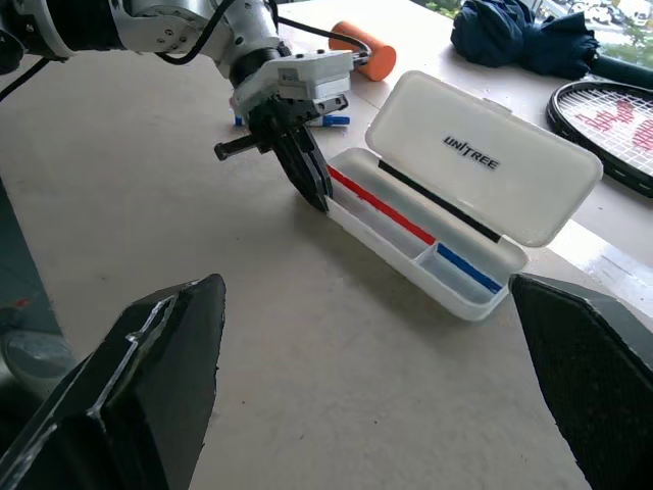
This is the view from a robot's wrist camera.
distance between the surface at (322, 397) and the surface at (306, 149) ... 19 centimeters
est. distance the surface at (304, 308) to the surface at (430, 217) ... 14 centimeters
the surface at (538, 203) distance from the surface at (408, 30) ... 51 centimeters
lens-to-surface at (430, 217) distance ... 34 centimeters
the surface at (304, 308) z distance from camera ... 28 centimeters
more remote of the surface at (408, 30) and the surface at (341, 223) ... The surface at (408, 30)
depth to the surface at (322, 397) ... 24 centimeters
